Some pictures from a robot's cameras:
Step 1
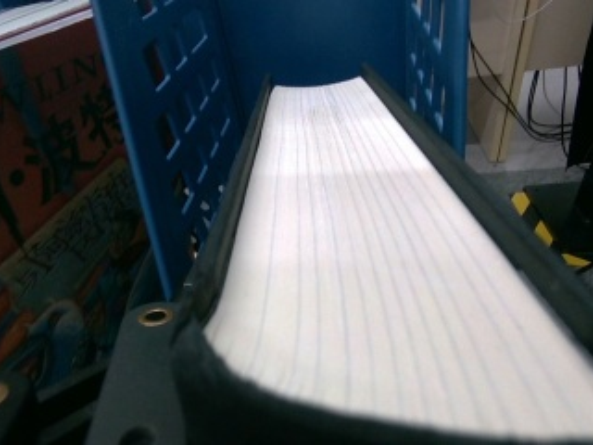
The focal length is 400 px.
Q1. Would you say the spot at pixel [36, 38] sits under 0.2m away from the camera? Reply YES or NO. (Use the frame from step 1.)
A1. YES

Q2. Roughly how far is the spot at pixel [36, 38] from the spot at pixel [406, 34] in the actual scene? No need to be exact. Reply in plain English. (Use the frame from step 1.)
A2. Somewhere around 0.13m.

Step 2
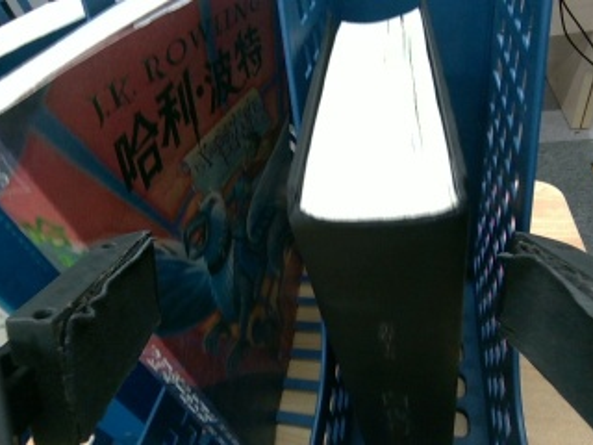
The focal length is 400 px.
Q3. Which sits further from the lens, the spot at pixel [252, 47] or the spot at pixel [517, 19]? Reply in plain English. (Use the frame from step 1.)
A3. Farther: the spot at pixel [517, 19]

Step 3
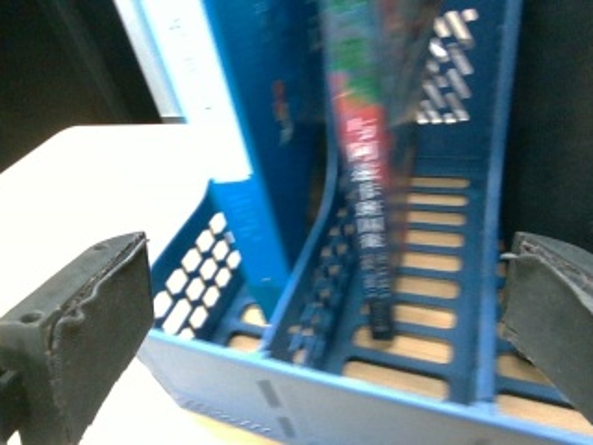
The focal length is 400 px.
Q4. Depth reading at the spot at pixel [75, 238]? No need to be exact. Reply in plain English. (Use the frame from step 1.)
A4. Around 0.15m.

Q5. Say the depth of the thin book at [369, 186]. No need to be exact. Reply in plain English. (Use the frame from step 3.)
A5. About 0.17m from the camera.

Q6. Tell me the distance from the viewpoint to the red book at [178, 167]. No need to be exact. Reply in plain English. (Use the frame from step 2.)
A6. Roughly 0.16m.

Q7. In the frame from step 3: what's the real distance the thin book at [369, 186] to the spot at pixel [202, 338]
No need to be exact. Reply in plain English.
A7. Looks like 0.16m.

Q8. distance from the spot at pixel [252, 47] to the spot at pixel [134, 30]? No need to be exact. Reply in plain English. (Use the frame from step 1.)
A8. Approximately 0.08m.

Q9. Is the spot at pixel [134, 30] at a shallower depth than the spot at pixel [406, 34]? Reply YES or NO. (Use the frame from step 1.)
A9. YES

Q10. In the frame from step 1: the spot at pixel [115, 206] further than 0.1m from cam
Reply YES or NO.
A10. YES

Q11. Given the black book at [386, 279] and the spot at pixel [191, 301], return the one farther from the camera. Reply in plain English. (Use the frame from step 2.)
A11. The spot at pixel [191, 301], I'd say.

